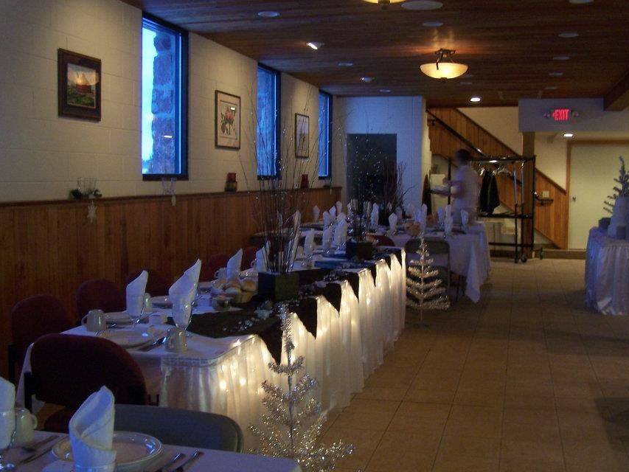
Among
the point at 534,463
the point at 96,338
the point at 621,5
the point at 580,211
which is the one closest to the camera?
the point at 96,338

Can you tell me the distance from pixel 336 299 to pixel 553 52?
5201 mm

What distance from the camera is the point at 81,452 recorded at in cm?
140

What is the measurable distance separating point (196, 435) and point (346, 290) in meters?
2.84

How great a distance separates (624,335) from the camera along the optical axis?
688cm

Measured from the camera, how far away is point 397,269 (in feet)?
20.9

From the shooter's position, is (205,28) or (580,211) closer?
(205,28)

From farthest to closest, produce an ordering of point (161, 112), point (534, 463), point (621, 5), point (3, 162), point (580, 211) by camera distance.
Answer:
1. point (580, 211)
2. point (161, 112)
3. point (621, 5)
4. point (3, 162)
5. point (534, 463)

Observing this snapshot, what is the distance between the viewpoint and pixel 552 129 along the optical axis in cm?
1320

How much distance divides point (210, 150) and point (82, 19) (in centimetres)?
256

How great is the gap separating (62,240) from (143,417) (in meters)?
3.47

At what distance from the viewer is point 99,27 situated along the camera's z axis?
19.6 ft

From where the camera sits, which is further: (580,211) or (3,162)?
(580,211)

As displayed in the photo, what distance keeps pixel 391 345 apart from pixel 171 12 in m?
3.49

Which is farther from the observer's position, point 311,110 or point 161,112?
point 311,110

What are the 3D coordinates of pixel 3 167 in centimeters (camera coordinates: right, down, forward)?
(-202, -44, 490)

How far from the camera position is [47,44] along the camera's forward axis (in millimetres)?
5301

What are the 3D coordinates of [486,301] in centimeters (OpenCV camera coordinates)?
(200, 76, 875)

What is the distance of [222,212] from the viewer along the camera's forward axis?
26.5 ft

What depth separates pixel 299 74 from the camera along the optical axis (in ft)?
34.9

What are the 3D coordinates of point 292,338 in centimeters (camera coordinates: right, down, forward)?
(-11, 50, 372)

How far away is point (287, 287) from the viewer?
4149 mm

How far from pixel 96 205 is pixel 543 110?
9681mm
